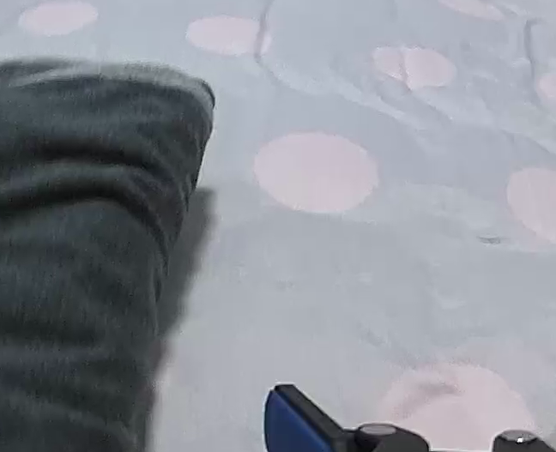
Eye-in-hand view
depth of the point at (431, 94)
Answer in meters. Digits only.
0.445
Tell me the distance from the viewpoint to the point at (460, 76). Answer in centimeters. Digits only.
47.4
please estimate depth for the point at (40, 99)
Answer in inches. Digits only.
8.5
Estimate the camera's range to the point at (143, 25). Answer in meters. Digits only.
0.489
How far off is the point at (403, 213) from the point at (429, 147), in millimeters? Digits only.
74
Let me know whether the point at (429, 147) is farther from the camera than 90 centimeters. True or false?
false
